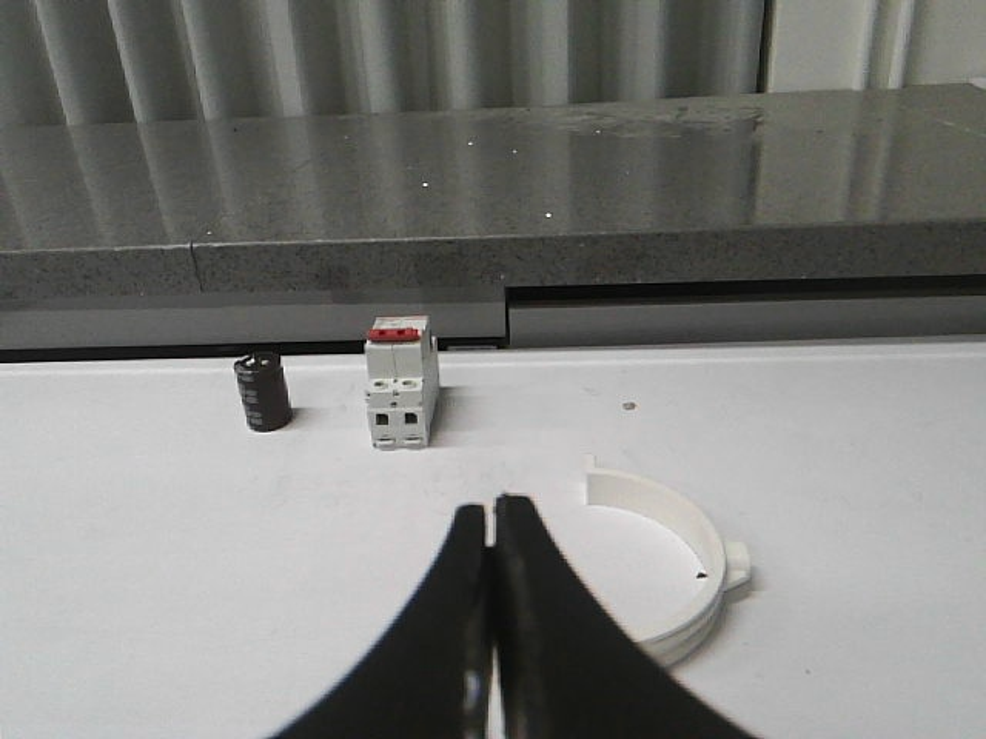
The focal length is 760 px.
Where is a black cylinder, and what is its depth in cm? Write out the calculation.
Pixel: (258, 370)
Endpoints: (254, 352), (272, 430)
Apparent size = √((272 − 254)² + (430 − 352)²) = 80 px
Real size ≈ 5.3 cm
Distance = focal length × real size ÷ apparent size = 760 × 5.3 ÷ 80 = 50.4 cm
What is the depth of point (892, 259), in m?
0.531
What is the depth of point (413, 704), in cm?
6.5
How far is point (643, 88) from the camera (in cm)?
102.1
